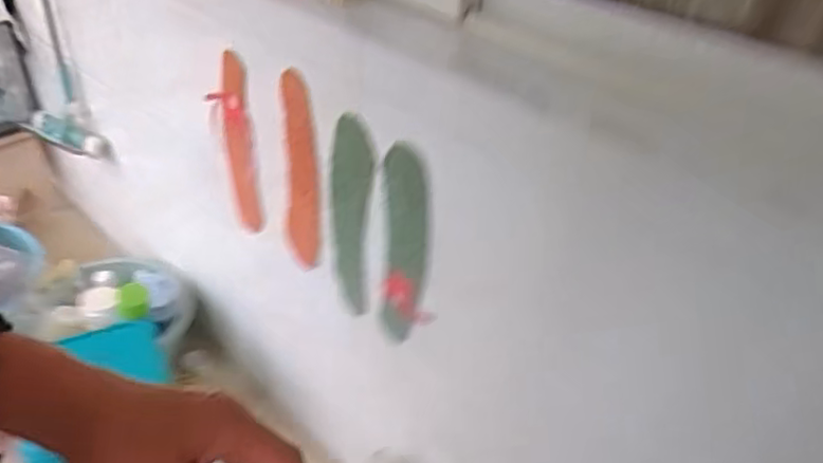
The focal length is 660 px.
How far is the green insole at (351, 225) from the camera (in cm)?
101.5
